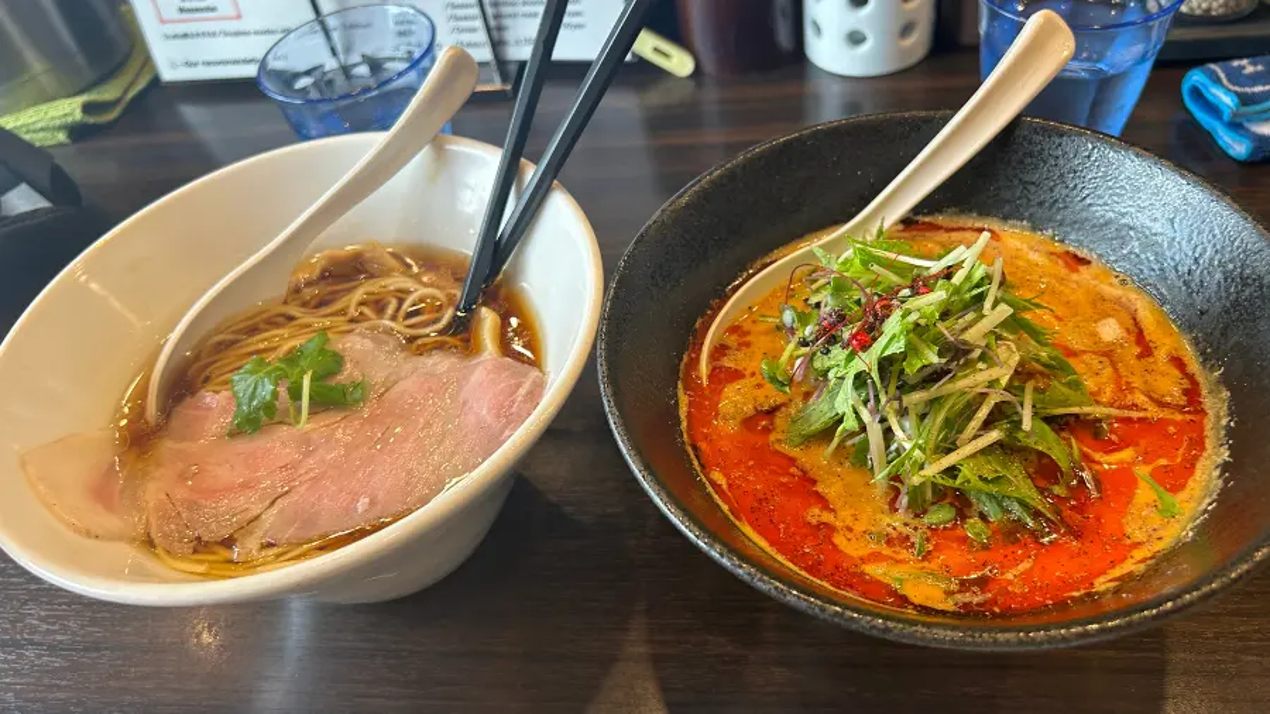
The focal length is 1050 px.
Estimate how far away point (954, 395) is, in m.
0.284
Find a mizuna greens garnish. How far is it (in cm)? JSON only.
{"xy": [932, 381], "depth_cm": 28.9}
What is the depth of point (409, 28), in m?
0.471
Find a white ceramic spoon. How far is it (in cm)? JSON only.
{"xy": [318, 219], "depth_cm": 36.0}
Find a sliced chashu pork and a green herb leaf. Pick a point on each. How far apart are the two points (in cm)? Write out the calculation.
Sliced chashu pork: at (297, 462), depth: about 30.8 cm
Green herb leaf: at (294, 373), depth: about 32.4 cm
Difference across the image: about 2.7 cm
Depth difference = 32.4 - 30.8 = 1.6 cm
Total distance = sqrt(difference across the image^2 + depth difference^2) = sqrt(2.7^2 + 1.6^2) = 3.1 cm
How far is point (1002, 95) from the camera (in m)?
0.330
